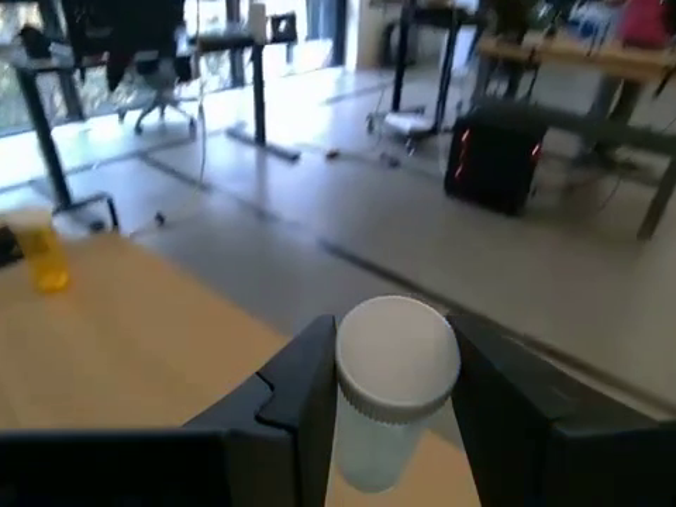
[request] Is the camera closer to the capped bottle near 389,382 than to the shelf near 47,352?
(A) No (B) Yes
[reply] B
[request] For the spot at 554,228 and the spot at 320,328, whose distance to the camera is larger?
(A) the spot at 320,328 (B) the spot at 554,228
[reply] B
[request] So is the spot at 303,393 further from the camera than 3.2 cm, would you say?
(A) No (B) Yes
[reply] B
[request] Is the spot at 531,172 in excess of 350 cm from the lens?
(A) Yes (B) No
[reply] B
